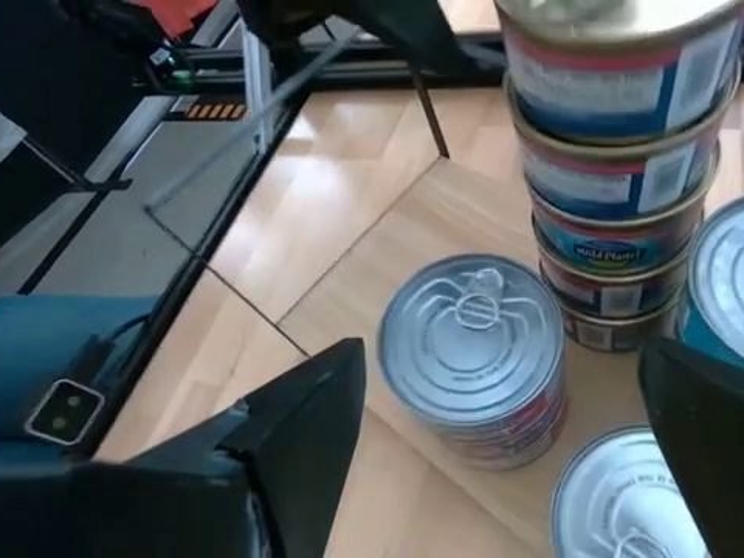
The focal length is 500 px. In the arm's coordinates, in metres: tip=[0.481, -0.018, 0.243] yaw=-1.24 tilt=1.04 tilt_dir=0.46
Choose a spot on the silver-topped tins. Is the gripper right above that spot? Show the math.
Silver-topped tins: at (473, 357)
Going straight down, the gripper lands at: (547, 543)
Gap right in the picture ≈ -0.020 m
Gap up in the picture ≈ 0.059 m
Picture right, in the arm's axes = (cos(yaw), sin(yaw)) = (cos(-1.24), sin(-1.24)) = (0.325, -0.946)
Picture up, in the arm's axes = (-sin(yaw), cos(yaw)) = (0.946, 0.325)
Move = gap right × picture right + gap up × picture up = -0.020 × (0.325, -0.946) + 0.059 × (0.946, 0.325) = (0.049, 0.038) m
Goal = tip + move = (0.481, -0.018) + (0.049, 0.038) = (0.530, 0.020) m
Length of the move = √(0.049² + 0.038²) = 0.062 m
Lined up (within 0.02 m)? 0.062 ≥ 0.02, so no
